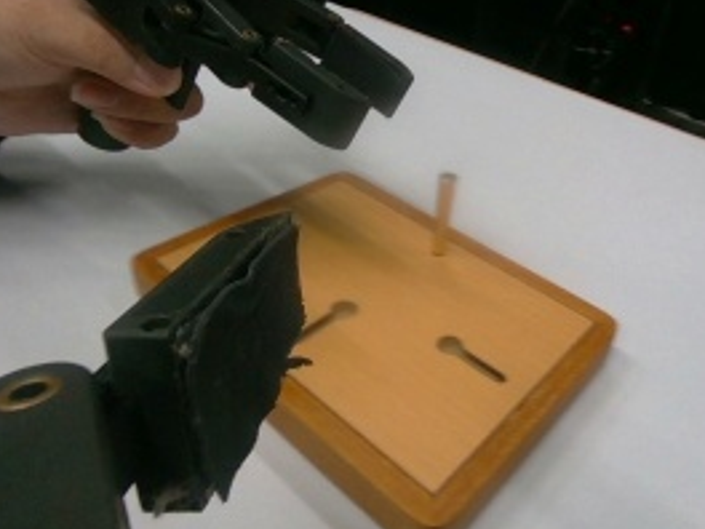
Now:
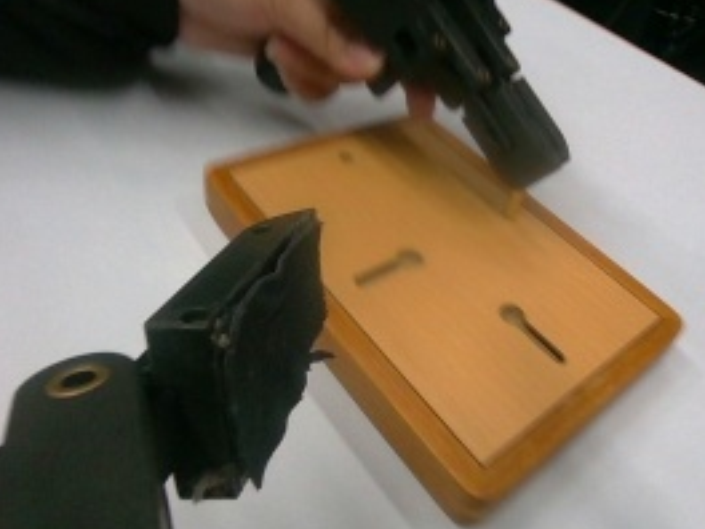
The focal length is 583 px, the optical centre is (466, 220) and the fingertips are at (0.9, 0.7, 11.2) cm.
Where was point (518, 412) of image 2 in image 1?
[463, 436]
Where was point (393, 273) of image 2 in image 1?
[328, 326]
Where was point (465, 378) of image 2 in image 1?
[408, 412]
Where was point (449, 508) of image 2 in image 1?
out of view
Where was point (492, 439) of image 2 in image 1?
[440, 467]
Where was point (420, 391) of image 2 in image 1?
[364, 432]
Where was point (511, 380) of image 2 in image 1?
[453, 407]
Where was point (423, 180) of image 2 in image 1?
[348, 233]
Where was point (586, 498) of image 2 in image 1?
[547, 509]
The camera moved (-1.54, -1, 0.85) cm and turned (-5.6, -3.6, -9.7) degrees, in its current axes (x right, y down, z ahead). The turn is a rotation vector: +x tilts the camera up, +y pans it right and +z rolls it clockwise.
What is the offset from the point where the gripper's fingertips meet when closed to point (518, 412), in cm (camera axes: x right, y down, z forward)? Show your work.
Match in image 1: (463, 436)
Lens distortion: small
Without the rotation = (463, 436) rotated by (5.6, 3.6, 9.7) degrees = (468, 373)
Parallax in x = 468 − 518 = -50 px
Pixels from centre = 468 − 466 = 2 px
Depth = (focal length × move right − pixels from centre × move ahead) / parallax = (583 × (-1.54) − 2 × 0.85) / (-50) = (-897.82 − 1.7) / (-50) = -899.52 / (-50) = 18.0 cm
Right of the camera = (x − centre x) × depth / focal length = (518 − 466) × 18.0 / 583 = 1.6 cm
Down from the camera = (y − centre y) × depth / focal length = (412 − 220) × 18.0 / 583 = 5.9 cm
From the fingertips = (right, down, depth) − fingertips = (1.6, 5.9, 18.0) − (0.9, 0.7, 11.2) = (0.7, 5.2, 6.8) cm
If I closed now, would that point be between the fingertips? no
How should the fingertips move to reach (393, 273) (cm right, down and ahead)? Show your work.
Match in image 1: (328, 326)
Lens distortion: small
Without the rotation = (328, 326) rotated by (5.6, 3.6, 9.7) degrees = (357, 246)
Parallax in x = 357 − 393 = -36 px
Pixels from centre = 357 − 466 = -109 px
Depth = (focal length × move right − pixels from centre × move ahead) / parallax = (583 × (-1.54) − (-109) × 0.85) / (-36) = (-897.82 − (-92.65)) / (-36) = -805.17 / (-36) = 22.4 cm
Right of the camera = (x − centre x) × depth / focal length = (393 − 466) × 22.4 / 583 = -2.8 cm
Down from the camera = (y − centre y) × depth / focal length = (273 − 220) × 22.4 / 583 = 2.0 cm
From the fingertips = (right, down, depth) − fingertips = (-2.8, 2.0, 22.4) − (0.9, 0.7, 11.2) = (-3.7, 1.3, 11.2) cm
If I closed now, would that point be between the fingertips? no
